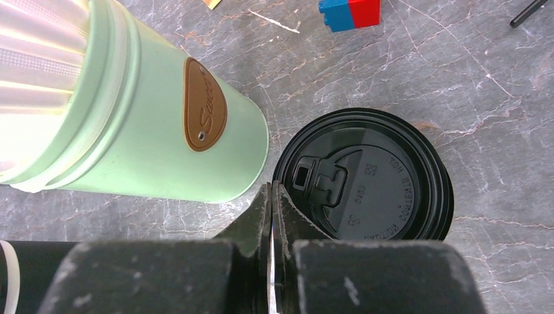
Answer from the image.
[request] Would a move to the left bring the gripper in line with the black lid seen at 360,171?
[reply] No
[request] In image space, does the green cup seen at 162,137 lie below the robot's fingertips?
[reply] No
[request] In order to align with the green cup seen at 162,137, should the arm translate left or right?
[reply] Left
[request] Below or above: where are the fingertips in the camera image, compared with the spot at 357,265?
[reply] Above
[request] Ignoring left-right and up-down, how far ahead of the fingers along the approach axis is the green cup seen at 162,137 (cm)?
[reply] 1.9 cm
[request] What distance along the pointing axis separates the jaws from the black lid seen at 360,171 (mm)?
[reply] 14 mm
